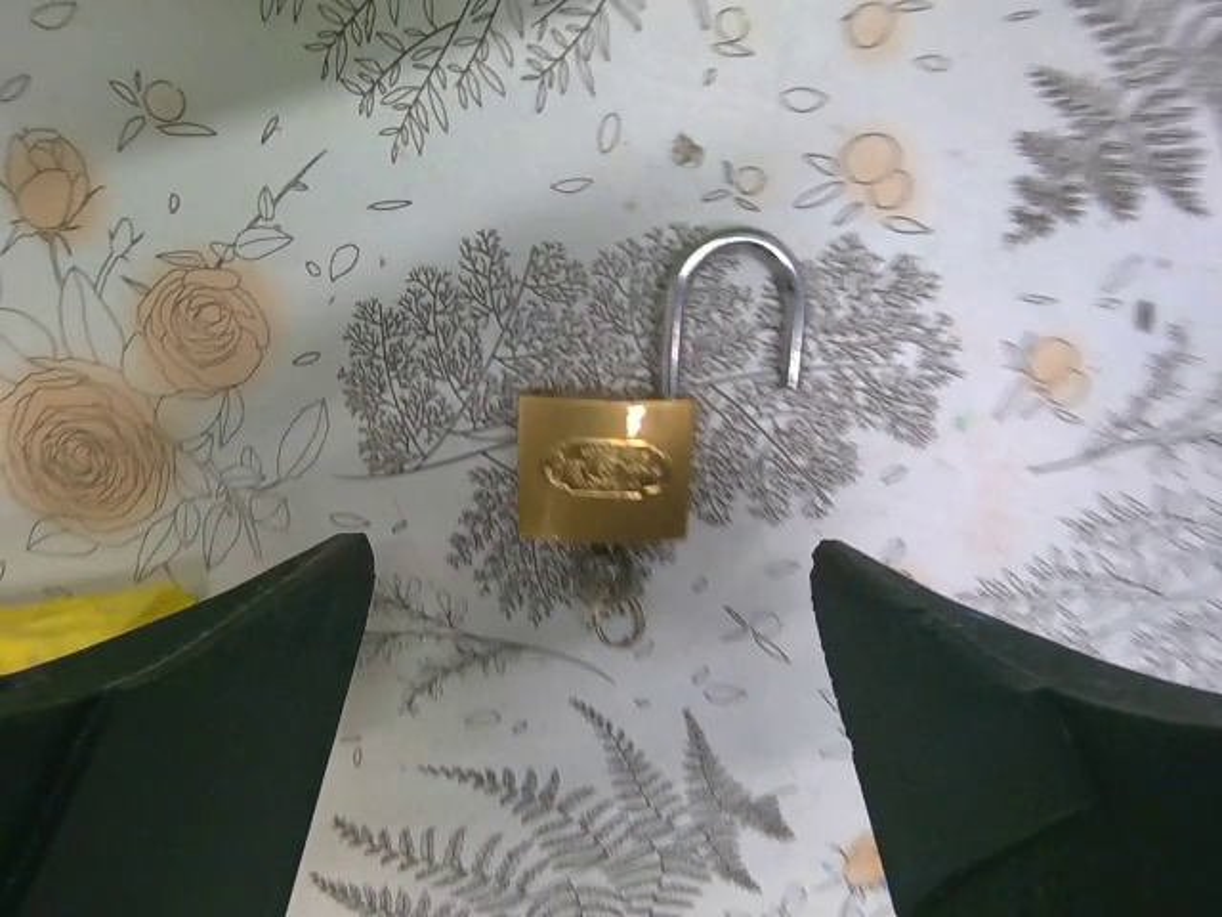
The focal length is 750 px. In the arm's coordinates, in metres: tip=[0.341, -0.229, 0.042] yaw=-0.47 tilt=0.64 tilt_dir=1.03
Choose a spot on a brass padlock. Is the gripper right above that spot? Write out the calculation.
Brass padlock: pixel (608, 470)
Spot straight below the gripper: (587, 537)
Offset right in the image ~ 0.004 m
Offset up in the image ~ 0.014 m
Image right, in the arm's axes = (cos(yaw), sin(yaw)) = (cos(-0.47), sin(-0.47)) = (0.892, -0.453)
Image up, in the arm's axes = (-sin(yaw), cos(yaw)) = (0.453, 0.892)
Move = offset right * image right + offset up * image up = 0.004 * (0.892, -0.453) + 0.014 * (0.453, 0.892) = (0.010, 0.011) m
Goal = tip + move = (0.341, -0.229) + (0.010, 0.011) = (0.351, -0.218) m
Length of the move = sqrt(0.010**2 + 0.011**2) = 0.015 m
Lined up (within 0.02 m)? 0.015 < 0.02, so yes
